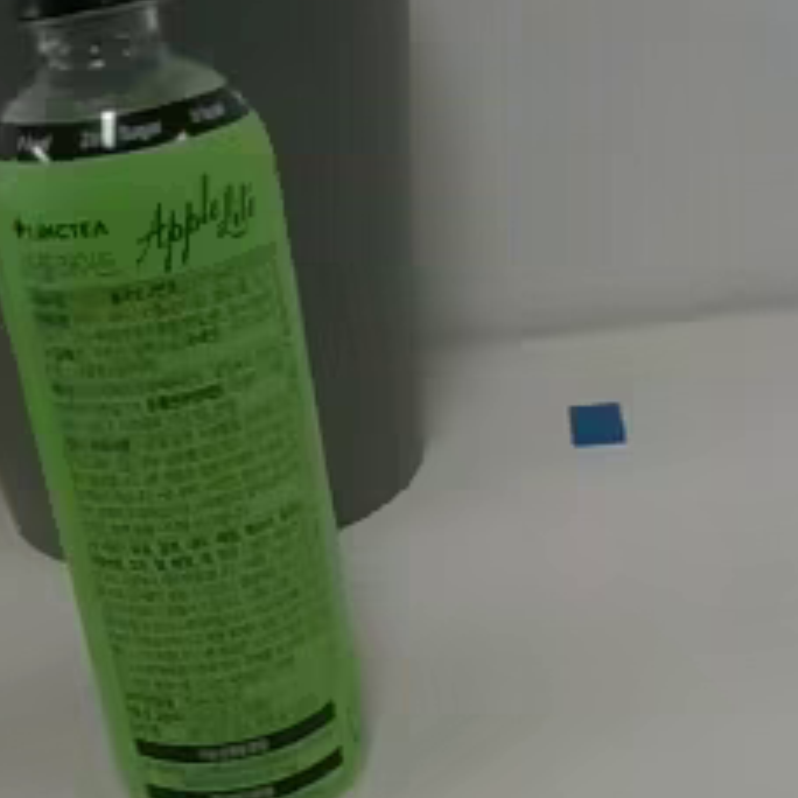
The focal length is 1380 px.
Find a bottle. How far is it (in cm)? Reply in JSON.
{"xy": [138, 246], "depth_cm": 26.5}
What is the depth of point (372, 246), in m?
0.434
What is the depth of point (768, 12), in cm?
52.9
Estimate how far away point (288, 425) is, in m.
0.293
